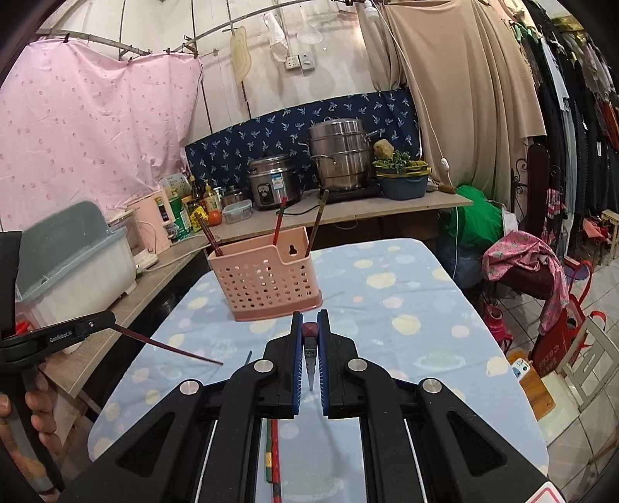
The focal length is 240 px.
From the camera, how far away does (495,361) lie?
23.5cm

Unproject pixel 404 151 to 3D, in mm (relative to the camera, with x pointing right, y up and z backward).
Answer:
(511, 593, -1150)

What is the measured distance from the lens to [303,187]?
1435 millimetres

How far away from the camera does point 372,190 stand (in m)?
1.012

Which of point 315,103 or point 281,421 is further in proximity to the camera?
point 315,103

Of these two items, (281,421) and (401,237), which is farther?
(401,237)

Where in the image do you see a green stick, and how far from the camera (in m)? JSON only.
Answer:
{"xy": [269, 445], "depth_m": 0.218}

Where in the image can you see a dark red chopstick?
(168, 348)

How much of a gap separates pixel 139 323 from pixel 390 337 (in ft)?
2.841

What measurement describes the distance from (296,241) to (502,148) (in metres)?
1.307

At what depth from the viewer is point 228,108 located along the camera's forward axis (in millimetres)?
1266

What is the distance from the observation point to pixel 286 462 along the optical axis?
0.647 feet

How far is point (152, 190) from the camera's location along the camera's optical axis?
1.033 metres

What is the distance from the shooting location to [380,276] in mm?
502

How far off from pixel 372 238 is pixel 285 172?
1.719ft

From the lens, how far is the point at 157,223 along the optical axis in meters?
0.833

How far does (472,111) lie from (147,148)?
1.801 metres

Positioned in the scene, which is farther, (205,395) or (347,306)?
(347,306)

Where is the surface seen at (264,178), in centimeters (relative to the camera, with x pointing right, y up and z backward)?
(-22.7, 39.1, -109.7)
